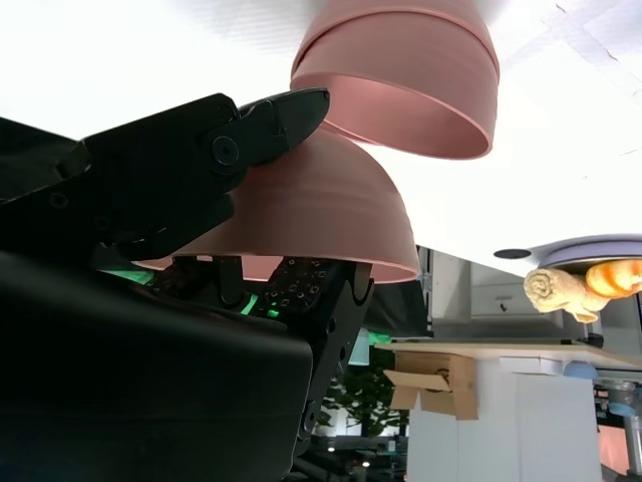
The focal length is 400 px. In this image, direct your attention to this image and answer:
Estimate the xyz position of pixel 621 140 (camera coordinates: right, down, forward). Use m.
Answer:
(0.254, -0.089, 0.334)

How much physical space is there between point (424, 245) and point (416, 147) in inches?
16.16

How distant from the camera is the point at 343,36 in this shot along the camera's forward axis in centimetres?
17.9

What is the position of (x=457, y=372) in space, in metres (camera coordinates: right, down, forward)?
(0.629, 0.601, 1.849)

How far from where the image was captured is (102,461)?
64 millimetres

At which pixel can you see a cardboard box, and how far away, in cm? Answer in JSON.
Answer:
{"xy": [437, 387], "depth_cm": 183.8}

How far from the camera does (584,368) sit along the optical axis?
1.504 m

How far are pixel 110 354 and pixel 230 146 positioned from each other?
2.03 inches

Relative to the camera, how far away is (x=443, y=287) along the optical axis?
1.922m

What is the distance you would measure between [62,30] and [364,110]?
0.228 meters

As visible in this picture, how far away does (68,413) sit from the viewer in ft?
0.201

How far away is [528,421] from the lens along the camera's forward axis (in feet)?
5.639

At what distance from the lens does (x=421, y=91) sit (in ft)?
0.540

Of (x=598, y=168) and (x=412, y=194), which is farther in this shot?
(x=412, y=194)

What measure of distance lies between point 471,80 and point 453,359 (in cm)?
185.5

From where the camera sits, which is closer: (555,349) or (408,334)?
(408,334)

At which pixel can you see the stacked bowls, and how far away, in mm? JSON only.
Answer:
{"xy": [411, 81], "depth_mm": 165}

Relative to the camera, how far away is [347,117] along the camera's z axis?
262mm

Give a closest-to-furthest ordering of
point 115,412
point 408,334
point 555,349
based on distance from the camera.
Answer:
1. point 115,412
2. point 408,334
3. point 555,349
